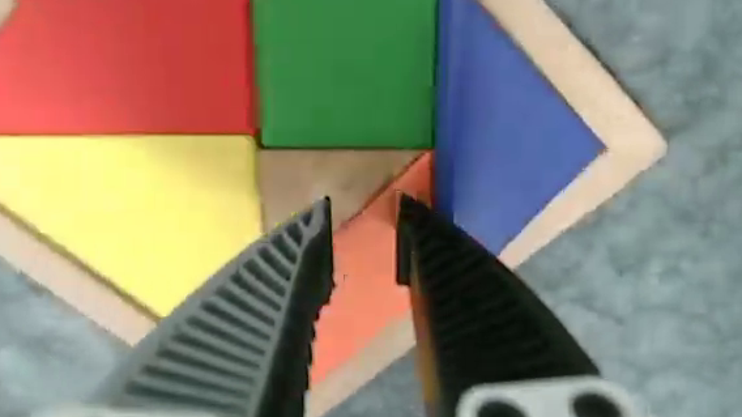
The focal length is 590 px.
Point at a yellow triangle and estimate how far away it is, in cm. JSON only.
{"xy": [153, 211], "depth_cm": 12.8}
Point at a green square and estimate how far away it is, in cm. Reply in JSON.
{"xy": [345, 32], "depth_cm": 11.2}
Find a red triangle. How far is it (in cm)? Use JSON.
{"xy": [127, 38], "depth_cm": 11.3}
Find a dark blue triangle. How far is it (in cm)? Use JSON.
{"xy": [514, 143], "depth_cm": 12.0}
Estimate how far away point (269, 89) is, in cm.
11.6
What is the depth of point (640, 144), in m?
0.120
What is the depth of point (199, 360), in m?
0.083
